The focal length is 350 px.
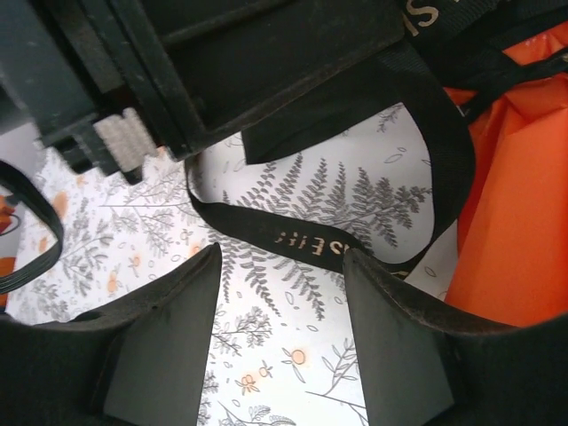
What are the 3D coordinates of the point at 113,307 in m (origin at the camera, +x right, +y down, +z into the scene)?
(-0.042, 0.023, 0.083)

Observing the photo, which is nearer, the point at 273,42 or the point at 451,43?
the point at 273,42

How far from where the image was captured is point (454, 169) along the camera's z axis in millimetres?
147

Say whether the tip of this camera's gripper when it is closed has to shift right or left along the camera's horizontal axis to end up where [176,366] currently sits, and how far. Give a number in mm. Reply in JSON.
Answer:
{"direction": "left", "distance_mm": 27}

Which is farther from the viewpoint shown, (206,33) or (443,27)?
(443,27)

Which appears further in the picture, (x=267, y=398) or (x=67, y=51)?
(x=267, y=398)

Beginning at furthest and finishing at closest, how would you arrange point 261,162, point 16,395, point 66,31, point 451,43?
point 261,162 > point 451,43 > point 66,31 > point 16,395

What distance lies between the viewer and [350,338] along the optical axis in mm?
183

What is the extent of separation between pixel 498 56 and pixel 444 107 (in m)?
0.027

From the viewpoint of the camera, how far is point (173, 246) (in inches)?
10.93

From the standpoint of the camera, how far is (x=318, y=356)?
0.192m

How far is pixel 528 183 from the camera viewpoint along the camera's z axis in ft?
0.355

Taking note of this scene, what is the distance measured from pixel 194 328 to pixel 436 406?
7.1 centimetres

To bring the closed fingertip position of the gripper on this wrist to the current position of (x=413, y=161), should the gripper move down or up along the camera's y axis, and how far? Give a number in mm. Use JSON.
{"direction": "up", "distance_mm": 44}

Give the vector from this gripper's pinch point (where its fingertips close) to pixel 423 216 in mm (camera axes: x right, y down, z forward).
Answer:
(69, -17, 21)

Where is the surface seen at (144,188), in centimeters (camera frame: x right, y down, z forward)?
(-12.7, -2.1, 31.2)

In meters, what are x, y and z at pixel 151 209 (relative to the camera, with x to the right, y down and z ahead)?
(-0.116, -0.001, 0.301)

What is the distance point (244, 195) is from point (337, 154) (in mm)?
73

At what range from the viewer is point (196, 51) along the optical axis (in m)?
0.084

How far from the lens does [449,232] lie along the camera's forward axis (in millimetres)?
162

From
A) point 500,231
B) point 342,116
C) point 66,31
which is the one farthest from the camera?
point 342,116

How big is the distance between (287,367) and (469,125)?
0.158 metres

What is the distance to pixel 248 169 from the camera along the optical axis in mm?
242

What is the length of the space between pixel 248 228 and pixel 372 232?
0.084 meters

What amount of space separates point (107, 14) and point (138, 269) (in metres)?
0.269

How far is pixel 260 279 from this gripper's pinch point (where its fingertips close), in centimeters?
7.8

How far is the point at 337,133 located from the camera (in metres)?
0.204
